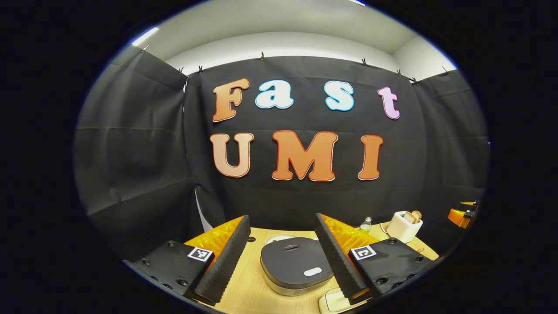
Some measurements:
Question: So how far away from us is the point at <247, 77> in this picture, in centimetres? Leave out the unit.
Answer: 79.1

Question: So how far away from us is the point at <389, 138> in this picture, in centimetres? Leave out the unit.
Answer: 64.6

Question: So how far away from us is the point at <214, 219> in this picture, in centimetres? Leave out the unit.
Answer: 101.5

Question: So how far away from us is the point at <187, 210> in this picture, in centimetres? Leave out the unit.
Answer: 82.4

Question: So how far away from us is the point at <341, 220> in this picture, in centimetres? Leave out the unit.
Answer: 76.6

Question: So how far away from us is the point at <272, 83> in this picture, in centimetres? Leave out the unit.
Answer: 76.6

